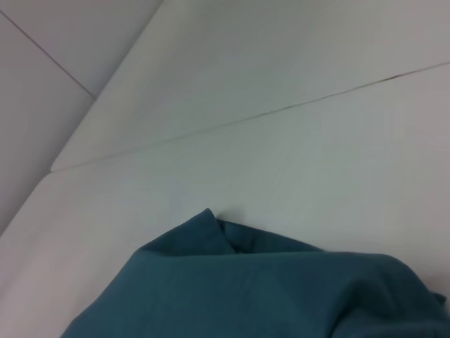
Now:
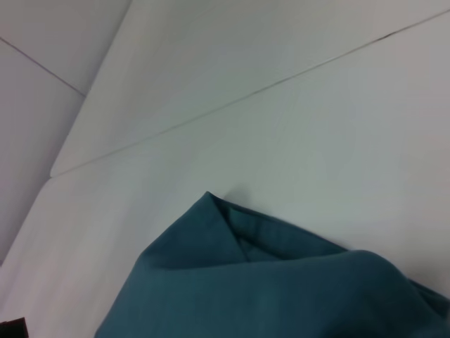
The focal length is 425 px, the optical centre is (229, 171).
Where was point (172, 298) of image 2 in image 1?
[166, 297]
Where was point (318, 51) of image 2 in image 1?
[328, 84]
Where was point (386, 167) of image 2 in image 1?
[382, 199]
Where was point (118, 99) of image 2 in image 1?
[128, 105]
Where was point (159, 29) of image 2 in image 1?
[177, 44]
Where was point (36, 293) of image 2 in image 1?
[22, 284]
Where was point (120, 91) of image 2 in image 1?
[131, 97]
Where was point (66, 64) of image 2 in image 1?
[81, 65]
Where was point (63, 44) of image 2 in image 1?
[81, 46]
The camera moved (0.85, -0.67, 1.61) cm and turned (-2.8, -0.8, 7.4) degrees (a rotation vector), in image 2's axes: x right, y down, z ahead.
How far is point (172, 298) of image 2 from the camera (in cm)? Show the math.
In image 1: (166, 297)
Lens distortion: small
With the camera's turn undone = (166, 297) rotated by (2.8, 0.8, -7.4) degrees = (188, 281)
Disparity in y = 281 − 298 = -17 px
Pixels from centre = 281 − 171 = 110 px
Depth = (focal length × move down − pixels from centre × move ahead) ÷ disparity = (425 × (-0.67) − 110 × 1.61) ÷ (-17) = (-284.75 − 177.1) ÷ (-17) = -461.85 ÷ (-17) = 27.2 cm
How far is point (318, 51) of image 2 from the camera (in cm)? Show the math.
In image 1: (328, 84)
Lens distortion: small
With the camera's turn undone = (328, 84) rotated by (2.8, 0.8, -7.4) degrees = (322, 49)
Disparity in x = 322 − 318 = 4 px, too small to triangulate
Estimated depth ≈ 41.6 cm
